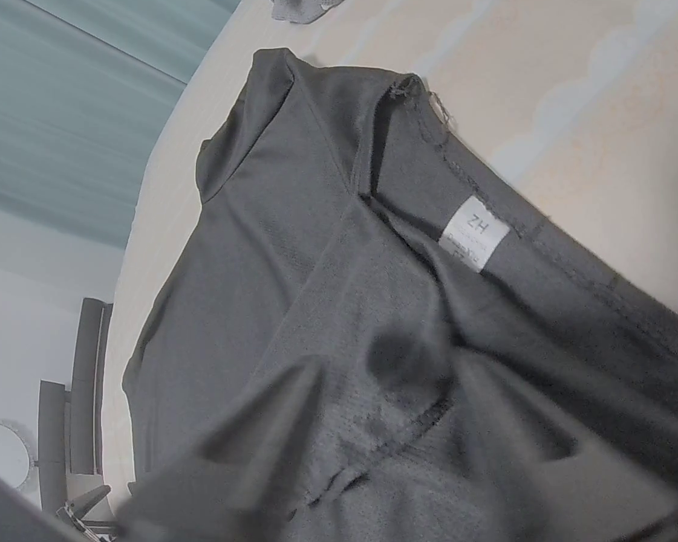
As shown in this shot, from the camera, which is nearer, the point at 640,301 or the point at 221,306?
the point at 640,301

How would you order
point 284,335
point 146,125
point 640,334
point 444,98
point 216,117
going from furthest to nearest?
1. point 146,125
2. point 216,117
3. point 284,335
4. point 444,98
5. point 640,334

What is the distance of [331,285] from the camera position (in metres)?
0.161

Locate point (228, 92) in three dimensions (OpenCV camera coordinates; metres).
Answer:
(-0.181, -0.268, 0.427)

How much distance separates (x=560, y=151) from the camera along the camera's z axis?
0.266 feet

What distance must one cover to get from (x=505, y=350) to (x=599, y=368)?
3.5 centimetres

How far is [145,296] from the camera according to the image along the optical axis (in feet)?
1.765

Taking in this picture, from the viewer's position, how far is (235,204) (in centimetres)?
25.7

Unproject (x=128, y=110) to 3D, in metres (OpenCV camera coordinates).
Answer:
(-1.194, -0.806, 1.414)

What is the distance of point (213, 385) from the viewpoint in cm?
23.6

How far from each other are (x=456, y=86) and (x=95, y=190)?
8.007 ft

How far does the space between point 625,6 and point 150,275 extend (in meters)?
0.656

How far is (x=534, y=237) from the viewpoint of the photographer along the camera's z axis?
8.6cm

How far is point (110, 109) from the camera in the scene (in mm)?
1381

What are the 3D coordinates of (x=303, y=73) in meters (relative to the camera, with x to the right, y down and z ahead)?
(-0.028, -0.135, 0.190)

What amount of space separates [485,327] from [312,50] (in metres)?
0.261

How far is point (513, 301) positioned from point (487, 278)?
0.038 ft

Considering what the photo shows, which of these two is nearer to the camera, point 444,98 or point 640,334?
point 640,334

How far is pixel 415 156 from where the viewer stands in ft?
0.416

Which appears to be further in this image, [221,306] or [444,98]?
[221,306]

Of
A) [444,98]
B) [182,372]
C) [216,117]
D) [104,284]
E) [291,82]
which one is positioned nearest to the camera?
[444,98]

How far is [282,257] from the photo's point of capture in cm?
18.7

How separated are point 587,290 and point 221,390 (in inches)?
9.06
